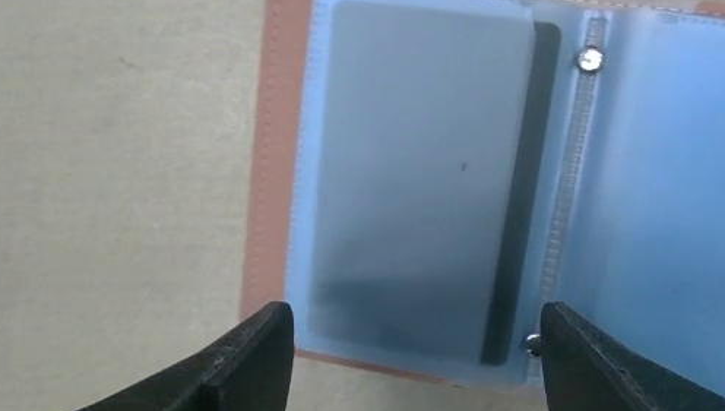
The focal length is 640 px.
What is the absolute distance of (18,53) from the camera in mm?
188

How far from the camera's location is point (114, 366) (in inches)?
7.76

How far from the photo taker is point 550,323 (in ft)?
0.455

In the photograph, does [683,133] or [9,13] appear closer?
[683,133]

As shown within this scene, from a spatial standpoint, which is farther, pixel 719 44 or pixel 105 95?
pixel 105 95

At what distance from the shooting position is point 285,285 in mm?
179

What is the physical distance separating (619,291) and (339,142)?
0.082 m

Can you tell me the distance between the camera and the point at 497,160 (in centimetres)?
15.9

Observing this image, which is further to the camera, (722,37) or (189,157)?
(189,157)

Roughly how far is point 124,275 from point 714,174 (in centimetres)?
16.3

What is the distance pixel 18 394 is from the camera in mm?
208

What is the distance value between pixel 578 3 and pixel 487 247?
0.063 m

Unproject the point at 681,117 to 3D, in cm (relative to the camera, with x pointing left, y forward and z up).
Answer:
(-7.7, 14.7, 2.1)

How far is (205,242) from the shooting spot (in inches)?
7.22

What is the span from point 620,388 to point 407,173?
89mm

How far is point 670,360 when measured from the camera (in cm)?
15.6

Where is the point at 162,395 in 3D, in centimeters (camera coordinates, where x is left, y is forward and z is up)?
(2.8, 9.1, -2.7)

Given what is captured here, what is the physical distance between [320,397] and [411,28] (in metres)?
0.104

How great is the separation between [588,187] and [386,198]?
52mm

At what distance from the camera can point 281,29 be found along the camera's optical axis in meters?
0.169

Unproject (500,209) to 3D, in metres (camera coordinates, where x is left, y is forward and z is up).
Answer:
(-0.036, 0.161, -0.001)
